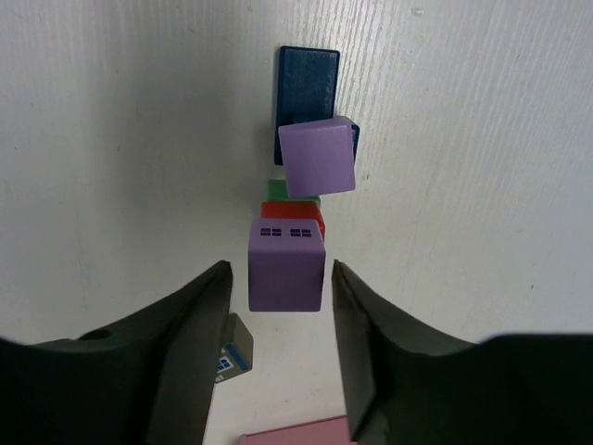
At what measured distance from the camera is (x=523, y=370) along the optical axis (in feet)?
0.104

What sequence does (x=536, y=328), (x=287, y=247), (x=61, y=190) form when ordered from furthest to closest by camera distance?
(x=536, y=328) > (x=61, y=190) > (x=287, y=247)

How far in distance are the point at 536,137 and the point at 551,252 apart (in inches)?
3.50

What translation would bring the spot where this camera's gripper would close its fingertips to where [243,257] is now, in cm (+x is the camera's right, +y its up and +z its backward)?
(-2.9, -0.3, -9.0)

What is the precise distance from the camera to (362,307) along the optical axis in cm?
9.5

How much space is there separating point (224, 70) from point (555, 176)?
21.2cm

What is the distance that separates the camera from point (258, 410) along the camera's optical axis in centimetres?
30.5

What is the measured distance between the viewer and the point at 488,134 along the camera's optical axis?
214mm

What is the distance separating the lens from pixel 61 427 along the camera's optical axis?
4.7 cm

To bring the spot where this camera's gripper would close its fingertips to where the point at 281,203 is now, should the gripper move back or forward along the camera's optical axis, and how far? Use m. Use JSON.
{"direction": "forward", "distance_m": 0.034}

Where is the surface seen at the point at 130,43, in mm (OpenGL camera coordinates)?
(-84, 93, -181)

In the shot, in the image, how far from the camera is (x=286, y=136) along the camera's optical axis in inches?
5.87

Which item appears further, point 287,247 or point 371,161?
point 371,161

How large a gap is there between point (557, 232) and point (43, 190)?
1.087 feet

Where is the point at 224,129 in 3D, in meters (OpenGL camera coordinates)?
(-0.040, 0.055, -0.203)

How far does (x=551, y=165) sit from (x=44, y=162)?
11.99 inches

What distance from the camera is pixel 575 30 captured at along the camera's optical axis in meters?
0.192

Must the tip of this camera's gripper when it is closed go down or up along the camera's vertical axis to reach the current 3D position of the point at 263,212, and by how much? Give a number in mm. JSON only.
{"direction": "up", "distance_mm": 24}

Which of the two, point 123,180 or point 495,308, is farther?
point 495,308

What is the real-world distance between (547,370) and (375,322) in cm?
5.4

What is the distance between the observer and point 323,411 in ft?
1.018

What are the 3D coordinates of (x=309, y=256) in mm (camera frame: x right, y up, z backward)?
(5, -11, -138)

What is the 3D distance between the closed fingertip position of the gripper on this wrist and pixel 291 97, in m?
0.090

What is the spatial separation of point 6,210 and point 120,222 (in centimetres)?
6.6

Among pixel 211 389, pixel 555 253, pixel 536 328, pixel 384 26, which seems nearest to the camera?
pixel 211 389

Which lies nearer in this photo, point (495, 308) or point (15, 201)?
point (15, 201)

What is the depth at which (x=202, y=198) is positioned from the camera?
22.0 cm
